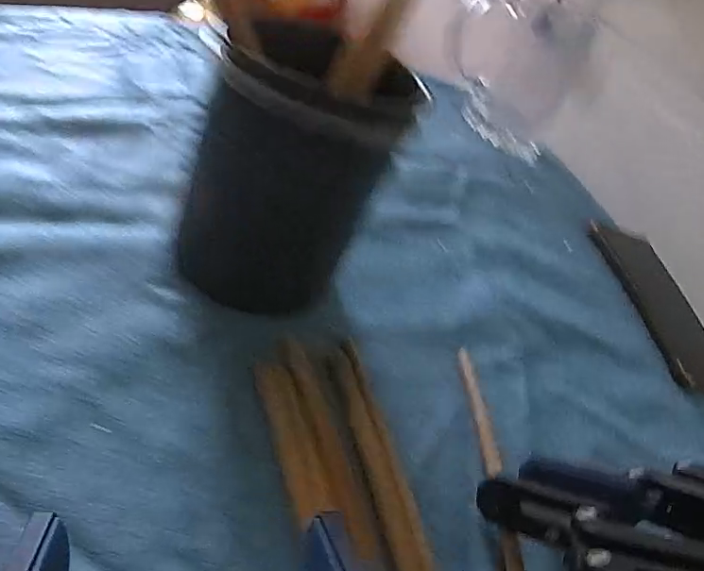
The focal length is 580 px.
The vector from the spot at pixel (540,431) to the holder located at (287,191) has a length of 0.156 m.
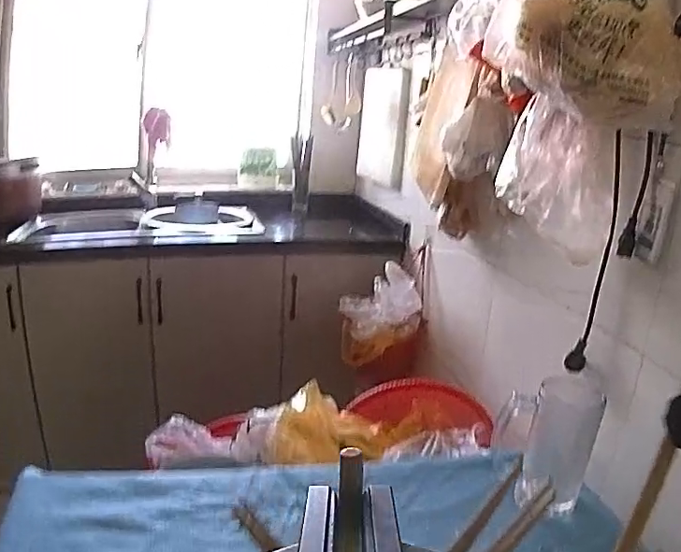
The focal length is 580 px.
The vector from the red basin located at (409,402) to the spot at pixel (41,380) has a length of 1.053 m.
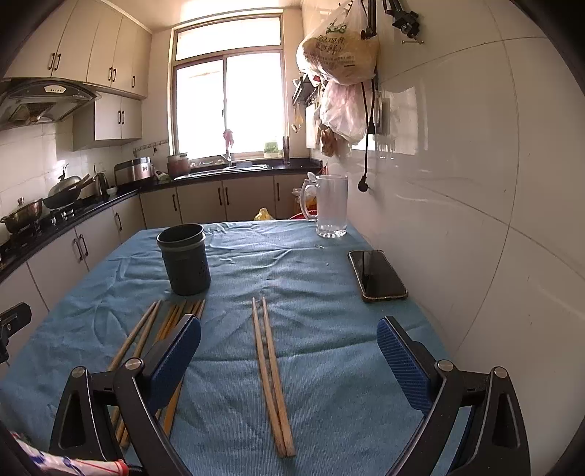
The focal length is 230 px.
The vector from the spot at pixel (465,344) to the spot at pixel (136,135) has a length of 2.591 m.
